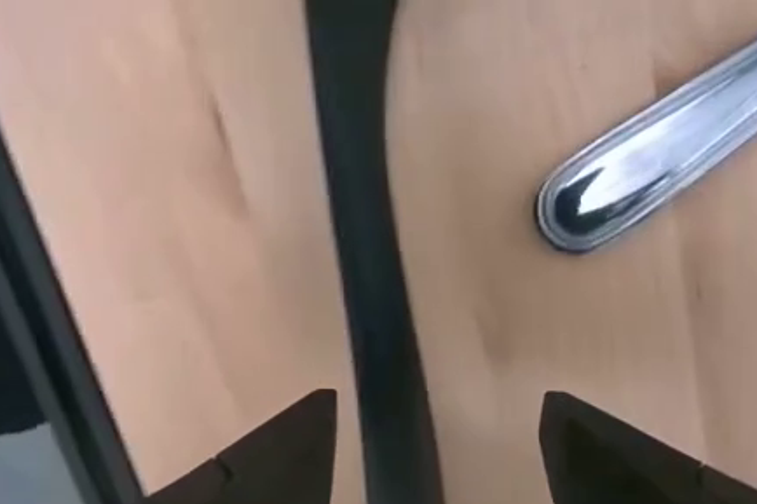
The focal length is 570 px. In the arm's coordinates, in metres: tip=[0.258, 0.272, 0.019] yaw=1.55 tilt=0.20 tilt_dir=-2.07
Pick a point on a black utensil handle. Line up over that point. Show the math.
Black utensil handle: at (374, 349)
Spot straight below the gripper: (460, 360)
Gap right in the picture ≈ -0.018 m
Gap up in the picture ≈ 0.006 m
Picture right, in the arm's axes = (cos(yaw), sin(yaw)) = (cos(1.55), sin(1.55)) = (0.021, 1.000)
Picture up, in the arm's axes = (-sin(yaw), cos(yaw)) = (-1.000, 0.021)
Move = gap right × picture right + gap up × picture up = -0.018 × (0.021, 1.000) + 0.006 × (-1.000, 0.021) = (-0.006, -0.018) m
Target = tip + move = (0.258, 0.272) + (-0.006, -0.018) = (0.252, 0.254) m
Length of the move = √((-0.006)² + (-0.018)²) = 0.019 m
Lined up already (within 0.02 m)? 0.019 < 0.02, so yes
